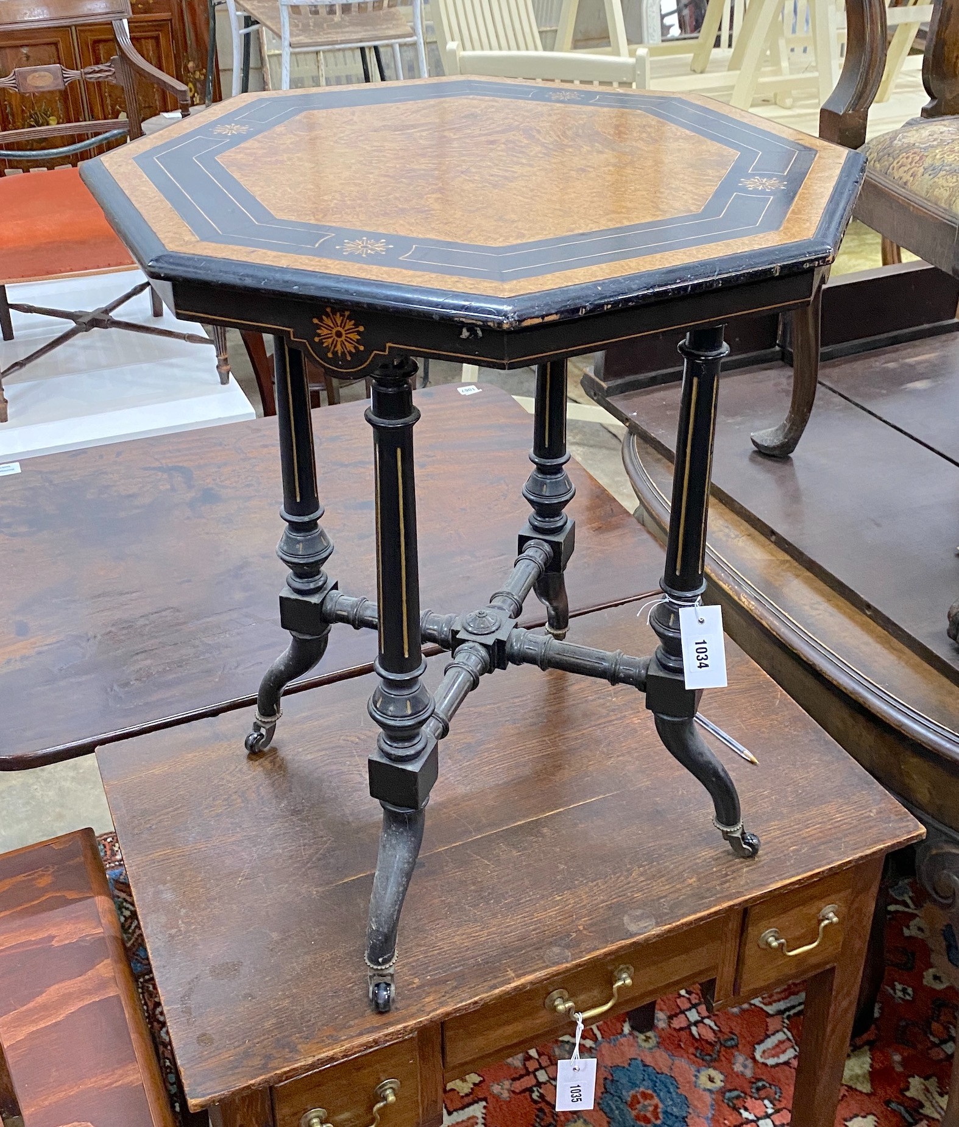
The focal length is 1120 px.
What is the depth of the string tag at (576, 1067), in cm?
122.2
